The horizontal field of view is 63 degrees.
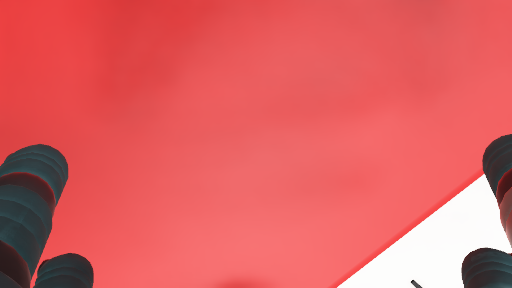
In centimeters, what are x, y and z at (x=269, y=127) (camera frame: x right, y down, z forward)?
(0.6, -0.8, 19.1)

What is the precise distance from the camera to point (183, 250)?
218 millimetres

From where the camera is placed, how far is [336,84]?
0.183 m

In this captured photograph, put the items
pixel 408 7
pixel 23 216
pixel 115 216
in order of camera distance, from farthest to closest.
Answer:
1. pixel 115 216
2. pixel 408 7
3. pixel 23 216

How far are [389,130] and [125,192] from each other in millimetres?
129

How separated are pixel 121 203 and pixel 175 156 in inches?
1.53

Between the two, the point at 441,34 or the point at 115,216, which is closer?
the point at 441,34

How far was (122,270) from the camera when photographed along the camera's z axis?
0.735 ft

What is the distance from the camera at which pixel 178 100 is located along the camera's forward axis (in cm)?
18.8

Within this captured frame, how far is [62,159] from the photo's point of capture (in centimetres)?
11.8

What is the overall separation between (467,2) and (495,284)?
111 millimetres

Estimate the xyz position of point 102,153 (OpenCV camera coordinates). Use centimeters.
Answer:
(-7.3, 0.4, 19.9)

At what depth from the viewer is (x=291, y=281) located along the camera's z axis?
22.3cm

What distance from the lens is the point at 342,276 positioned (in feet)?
0.724

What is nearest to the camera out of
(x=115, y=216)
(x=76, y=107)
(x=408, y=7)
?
(x=408, y=7)

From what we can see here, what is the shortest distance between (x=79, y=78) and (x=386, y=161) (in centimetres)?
14.4

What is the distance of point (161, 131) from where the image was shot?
19.4 cm

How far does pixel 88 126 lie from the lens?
0.637 feet

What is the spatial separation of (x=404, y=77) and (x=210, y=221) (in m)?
0.114

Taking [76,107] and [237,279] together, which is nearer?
[76,107]

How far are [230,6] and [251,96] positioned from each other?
3.9 cm

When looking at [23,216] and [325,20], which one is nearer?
[23,216]

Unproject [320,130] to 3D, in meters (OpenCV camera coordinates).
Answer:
(0.029, -0.006, 0.191)
